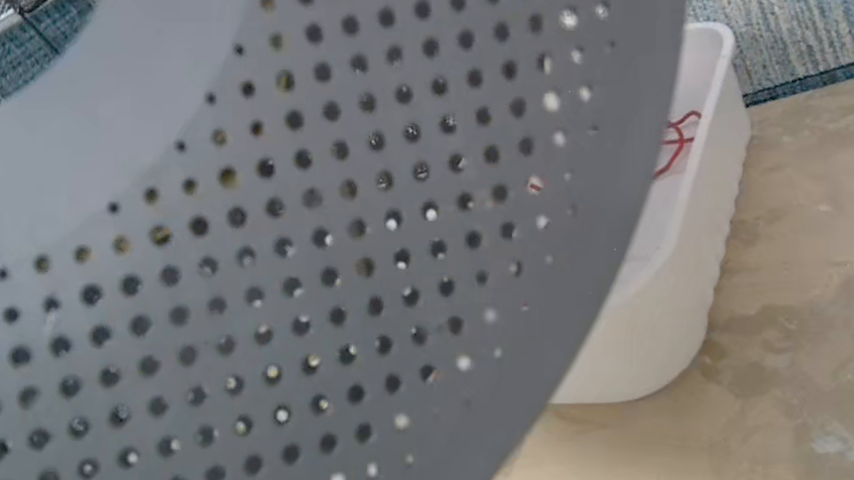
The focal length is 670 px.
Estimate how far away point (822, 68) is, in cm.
43.8
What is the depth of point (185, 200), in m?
0.072
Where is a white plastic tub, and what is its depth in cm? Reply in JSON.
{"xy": [651, 328], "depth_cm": 29.0}
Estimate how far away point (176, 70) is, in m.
0.072
